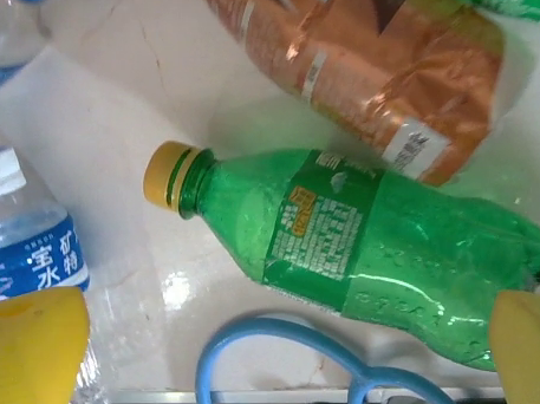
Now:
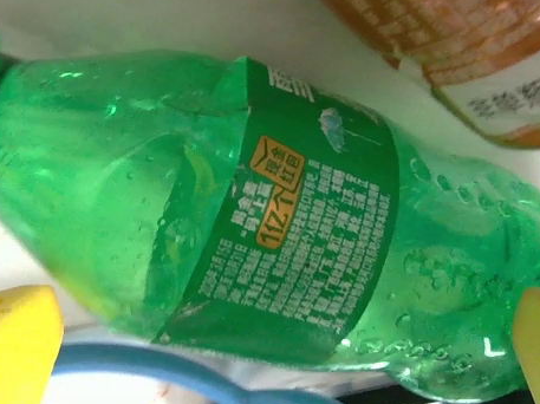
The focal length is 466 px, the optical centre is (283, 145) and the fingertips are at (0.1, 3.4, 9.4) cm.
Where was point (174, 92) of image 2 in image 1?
[265, 170]
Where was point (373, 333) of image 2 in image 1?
[363, 289]
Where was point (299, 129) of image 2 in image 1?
[317, 182]
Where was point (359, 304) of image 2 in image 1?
[347, 267]
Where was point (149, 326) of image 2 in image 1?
[259, 273]
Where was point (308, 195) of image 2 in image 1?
[316, 212]
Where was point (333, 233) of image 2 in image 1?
[329, 230]
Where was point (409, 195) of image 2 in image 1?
[377, 213]
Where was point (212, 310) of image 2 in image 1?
[279, 264]
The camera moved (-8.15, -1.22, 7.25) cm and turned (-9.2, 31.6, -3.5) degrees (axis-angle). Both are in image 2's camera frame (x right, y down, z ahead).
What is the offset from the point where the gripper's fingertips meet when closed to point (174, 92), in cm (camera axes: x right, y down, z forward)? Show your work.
Same point in image 1: (265, 170)
Lens distortion: small
Without the rotation = (265, 170) rotated by (9.2, -31.6, 3.5) degrees = (-30, 80)
Disparity in x = -30 - 174 = -204 px
Pixels from centre = -30 - 283 = -313 px
Depth = (focal length * move right - pixels from centre * move ahead) / disparity = (466 * (-8.15) - (-313) * 7.25) / (-204) = (-3797.9 - (-2269.25)) / (-204) = -1528.65 / (-204) = 7.5 cm
Right of the camera = (x - centre x) * depth / focal length = (174 - 283) * 7.5 / 466 = -1.8 cm
Down from the camera = (y - centre y) * depth / focal length = (92 - 145) * 7.5 / 466 = -0.9 cm
Offset = (right, down, depth) - fingertips = (-1.8, -0.9, 7.5) - (0.1, 3.4, 9.4) = (-1.9, -4.3, -1.9) cm
Between the fingers? no
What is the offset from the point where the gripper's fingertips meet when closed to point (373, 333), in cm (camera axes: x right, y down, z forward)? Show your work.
Same point in image 1: (363, 289)
Lens distortion: small
Without the rotation = (363, 289) rotated by (9.2, -31.6, 3.5) degrees = (90, 212)
Disparity in x = 90 - 373 = -283 px
Pixels from centre = 90 - 283 = -193 px
Depth = (focal length * move right - pixels from centre * move ahead) / disparity = (466 * (-8.15) - (-193) * 7.25) / (-283) = (-3797.9 - (-1399.25)) / (-283) = -2398.65 / (-283) = 8.5 cm
Right of the camera = (x - centre x) * depth / focal length = (373 - 283) * 8.5 / 466 = 1.6 cm
Down from the camera = (y - centre y) * depth / focal length = (333 - 145) * 8.5 / 466 = 3.4 cm
Offset = (right, down, depth) - fingertips = (1.6, 3.4, 8.5) - (0.1, 3.4, 9.4) = (1.5, 0.0, -0.9) cm
Between the fingers? yes
